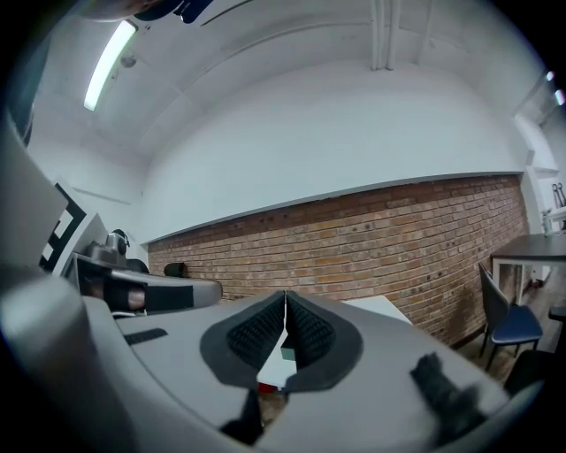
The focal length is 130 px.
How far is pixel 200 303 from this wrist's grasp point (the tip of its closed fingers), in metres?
0.070

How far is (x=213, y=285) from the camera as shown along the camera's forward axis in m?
0.111

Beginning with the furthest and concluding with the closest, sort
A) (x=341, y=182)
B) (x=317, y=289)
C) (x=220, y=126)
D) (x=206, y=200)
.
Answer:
(x=220, y=126)
(x=206, y=200)
(x=317, y=289)
(x=341, y=182)

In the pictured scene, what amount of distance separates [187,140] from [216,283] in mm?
2235

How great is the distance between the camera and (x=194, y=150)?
1.286 m

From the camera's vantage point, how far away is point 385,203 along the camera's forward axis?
0.758 m

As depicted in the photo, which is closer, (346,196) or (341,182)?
(341,182)

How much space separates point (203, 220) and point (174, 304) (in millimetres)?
1141

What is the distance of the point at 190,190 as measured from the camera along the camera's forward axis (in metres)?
1.167

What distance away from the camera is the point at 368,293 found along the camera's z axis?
712 millimetres

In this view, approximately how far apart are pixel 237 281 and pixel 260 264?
0.867ft

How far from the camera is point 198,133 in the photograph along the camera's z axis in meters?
1.343

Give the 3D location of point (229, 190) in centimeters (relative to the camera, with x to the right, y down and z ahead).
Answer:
(-44.1, -27.9, 98.4)

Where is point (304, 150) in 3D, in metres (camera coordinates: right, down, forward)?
(0.129, -0.514, 0.836)

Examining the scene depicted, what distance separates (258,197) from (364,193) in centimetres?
71.9

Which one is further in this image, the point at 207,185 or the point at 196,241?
the point at 196,241

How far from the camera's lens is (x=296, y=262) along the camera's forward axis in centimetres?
88.6

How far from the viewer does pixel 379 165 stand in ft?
2.203

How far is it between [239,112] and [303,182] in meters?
1.180

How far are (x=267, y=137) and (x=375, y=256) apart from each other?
1165 millimetres

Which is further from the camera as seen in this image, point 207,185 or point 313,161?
point 207,185

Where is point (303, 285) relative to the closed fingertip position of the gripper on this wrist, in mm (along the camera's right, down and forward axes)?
(127, 342, 741)

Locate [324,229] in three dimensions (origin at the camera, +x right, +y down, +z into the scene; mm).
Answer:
(253, 22, 863)

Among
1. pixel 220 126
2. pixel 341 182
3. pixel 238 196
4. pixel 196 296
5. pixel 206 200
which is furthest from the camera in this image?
pixel 220 126

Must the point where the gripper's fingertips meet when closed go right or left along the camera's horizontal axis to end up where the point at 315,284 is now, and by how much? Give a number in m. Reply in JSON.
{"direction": "right", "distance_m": 0.200}

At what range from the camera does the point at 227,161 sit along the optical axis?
3.437ft

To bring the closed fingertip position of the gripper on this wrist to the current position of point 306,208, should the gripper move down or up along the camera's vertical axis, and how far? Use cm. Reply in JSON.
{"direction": "up", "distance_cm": 17.8}
